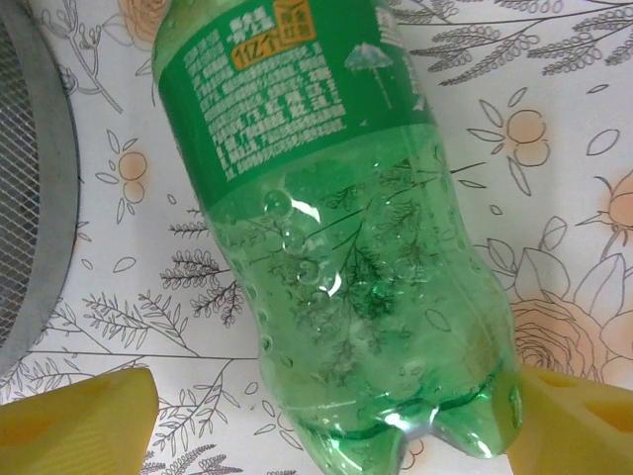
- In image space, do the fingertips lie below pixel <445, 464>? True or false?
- False.
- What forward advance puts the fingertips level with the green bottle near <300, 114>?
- About 1.1 centimetres along the axis.
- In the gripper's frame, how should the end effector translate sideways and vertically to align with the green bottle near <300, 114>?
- Shift 0.5 centimetres to the left and 6.1 centimetres up.
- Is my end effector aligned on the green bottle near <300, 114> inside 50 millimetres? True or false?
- False
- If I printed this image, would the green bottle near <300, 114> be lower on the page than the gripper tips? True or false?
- False.
